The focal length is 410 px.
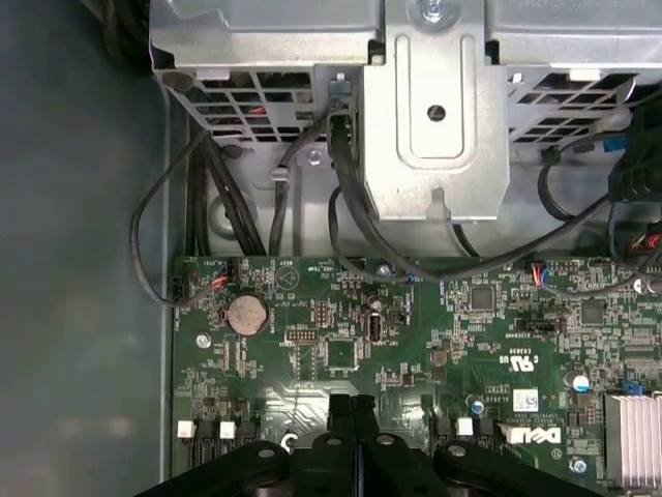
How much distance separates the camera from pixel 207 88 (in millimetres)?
158

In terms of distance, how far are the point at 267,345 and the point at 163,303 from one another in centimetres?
5.6

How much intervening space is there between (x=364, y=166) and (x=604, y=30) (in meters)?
0.094

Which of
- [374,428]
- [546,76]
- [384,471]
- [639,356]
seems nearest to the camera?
[384,471]

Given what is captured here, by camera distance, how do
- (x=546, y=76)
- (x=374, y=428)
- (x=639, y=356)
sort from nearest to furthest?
(x=374, y=428), (x=546, y=76), (x=639, y=356)

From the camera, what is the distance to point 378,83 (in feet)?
0.450

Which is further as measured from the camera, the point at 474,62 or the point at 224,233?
the point at 224,233

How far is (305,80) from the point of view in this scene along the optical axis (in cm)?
15.1

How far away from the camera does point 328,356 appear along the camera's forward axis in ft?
0.703

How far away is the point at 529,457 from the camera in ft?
0.693

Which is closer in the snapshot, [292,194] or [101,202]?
[101,202]

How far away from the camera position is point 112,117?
0.160 m

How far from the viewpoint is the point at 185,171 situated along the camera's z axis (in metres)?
0.231

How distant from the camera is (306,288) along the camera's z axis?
0.708 ft

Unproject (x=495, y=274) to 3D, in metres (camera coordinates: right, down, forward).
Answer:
(0.088, 0.011, 0.215)

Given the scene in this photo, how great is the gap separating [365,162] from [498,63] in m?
0.058

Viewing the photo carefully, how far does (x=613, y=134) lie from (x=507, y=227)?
66 millimetres

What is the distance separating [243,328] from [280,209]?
0.225 ft

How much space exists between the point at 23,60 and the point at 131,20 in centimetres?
4.3

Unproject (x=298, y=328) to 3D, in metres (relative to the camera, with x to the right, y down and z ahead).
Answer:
(-0.016, 0.039, 0.215)

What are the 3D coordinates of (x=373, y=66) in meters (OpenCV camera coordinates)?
(0.015, -0.063, 0.137)

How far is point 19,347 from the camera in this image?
111 mm

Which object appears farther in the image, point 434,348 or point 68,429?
point 434,348
